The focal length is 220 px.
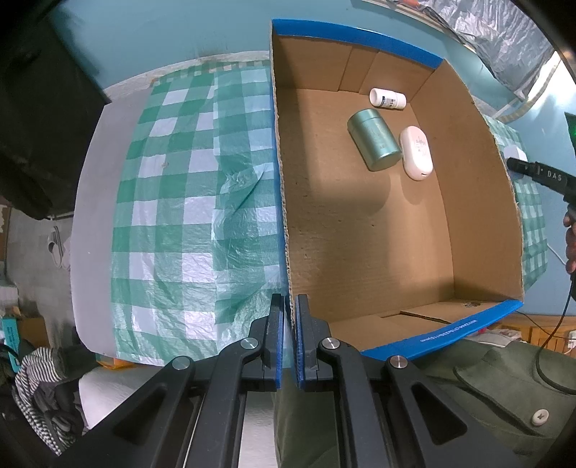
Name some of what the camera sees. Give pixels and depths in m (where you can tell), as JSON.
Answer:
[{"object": "green tin", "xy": [374, 143], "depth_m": 0.203}, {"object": "small white bottle", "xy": [387, 98], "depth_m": 0.232}, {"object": "open cardboard box", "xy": [287, 214]}, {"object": "green-white checked cloth", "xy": [187, 215], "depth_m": 0.217}, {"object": "white oval case", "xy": [415, 153], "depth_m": 0.216}]

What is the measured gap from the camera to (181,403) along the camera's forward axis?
0.05 m

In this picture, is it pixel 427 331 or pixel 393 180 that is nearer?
pixel 427 331

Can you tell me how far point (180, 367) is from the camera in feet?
0.20

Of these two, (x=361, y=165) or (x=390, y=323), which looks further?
(x=361, y=165)

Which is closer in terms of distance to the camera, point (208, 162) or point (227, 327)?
point (227, 327)

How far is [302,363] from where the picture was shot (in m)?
0.07

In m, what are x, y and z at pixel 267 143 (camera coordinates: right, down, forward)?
(-0.021, -0.112, 0.232)

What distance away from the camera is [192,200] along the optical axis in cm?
21.9

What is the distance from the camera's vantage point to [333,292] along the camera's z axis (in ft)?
0.70

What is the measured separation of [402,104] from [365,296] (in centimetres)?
26.9

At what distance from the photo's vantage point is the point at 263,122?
0.24 meters

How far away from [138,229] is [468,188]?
390 millimetres

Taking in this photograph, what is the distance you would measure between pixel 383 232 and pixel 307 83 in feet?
0.71

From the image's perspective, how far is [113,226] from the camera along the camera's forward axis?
0.21m

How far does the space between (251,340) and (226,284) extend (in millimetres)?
136

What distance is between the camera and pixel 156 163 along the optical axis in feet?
0.73

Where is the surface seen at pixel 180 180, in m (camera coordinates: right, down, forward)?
(-0.120, -0.069, 0.222)
